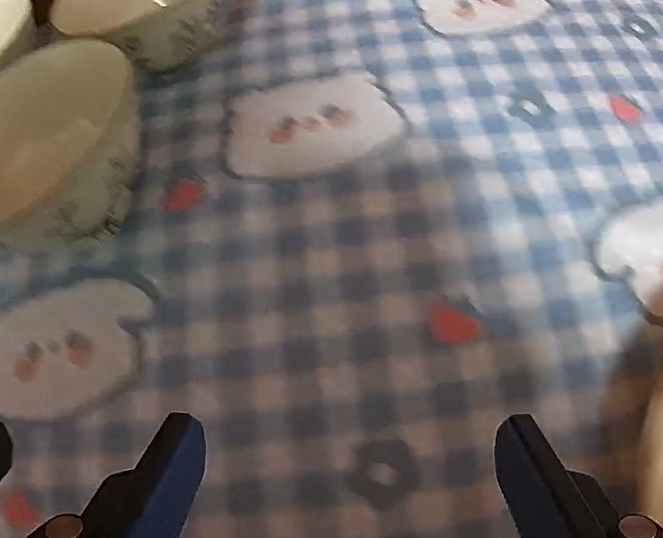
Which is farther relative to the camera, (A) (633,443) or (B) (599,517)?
(A) (633,443)

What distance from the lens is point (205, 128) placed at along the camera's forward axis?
29.2cm

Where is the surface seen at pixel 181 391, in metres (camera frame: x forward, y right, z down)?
(0.219, -0.066, 0.053)

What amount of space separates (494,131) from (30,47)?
298 millimetres

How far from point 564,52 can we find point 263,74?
19.3cm

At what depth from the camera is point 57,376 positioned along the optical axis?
22.8 cm

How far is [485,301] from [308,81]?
0.555ft

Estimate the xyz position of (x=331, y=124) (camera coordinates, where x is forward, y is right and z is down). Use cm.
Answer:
(28.0, 0.0, -7.9)

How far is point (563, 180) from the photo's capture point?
24.8 centimetres

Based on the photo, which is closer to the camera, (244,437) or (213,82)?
(244,437)

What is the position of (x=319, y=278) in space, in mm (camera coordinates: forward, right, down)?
(237, -6, 4)

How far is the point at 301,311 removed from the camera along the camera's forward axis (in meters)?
0.231

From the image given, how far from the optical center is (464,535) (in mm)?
178

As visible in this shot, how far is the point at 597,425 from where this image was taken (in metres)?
0.190

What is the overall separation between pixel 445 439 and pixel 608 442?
7.0 cm

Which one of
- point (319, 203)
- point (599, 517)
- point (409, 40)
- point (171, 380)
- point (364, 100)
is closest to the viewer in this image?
point (599, 517)

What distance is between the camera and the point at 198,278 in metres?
0.244

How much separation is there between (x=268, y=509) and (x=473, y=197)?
0.171m

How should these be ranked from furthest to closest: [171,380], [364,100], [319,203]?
[364,100] > [319,203] > [171,380]

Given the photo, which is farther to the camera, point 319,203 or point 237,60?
point 237,60

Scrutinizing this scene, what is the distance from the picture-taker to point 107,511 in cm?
7.5

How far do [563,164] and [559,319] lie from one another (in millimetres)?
89

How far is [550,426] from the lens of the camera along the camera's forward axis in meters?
0.193
